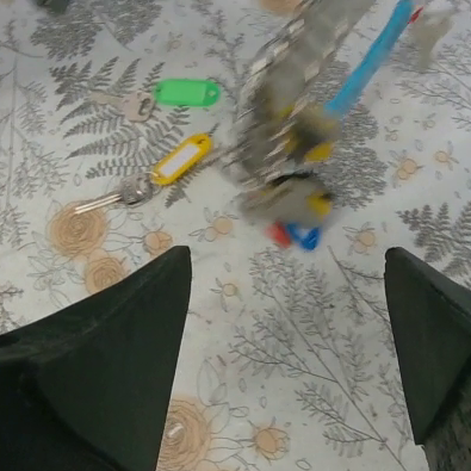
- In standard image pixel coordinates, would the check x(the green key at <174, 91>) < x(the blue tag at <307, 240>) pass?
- yes
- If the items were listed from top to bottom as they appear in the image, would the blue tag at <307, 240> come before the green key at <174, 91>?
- no
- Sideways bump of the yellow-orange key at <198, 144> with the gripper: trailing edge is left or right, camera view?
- right
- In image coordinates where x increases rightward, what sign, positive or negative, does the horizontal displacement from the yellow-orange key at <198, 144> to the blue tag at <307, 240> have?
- positive
